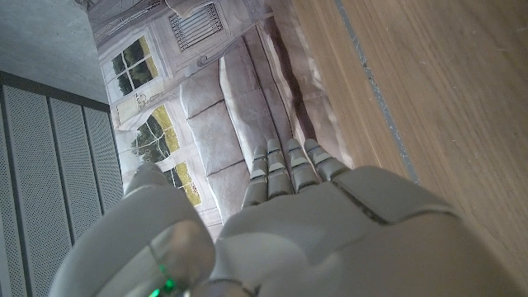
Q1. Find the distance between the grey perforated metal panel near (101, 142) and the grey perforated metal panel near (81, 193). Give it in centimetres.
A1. 37.1

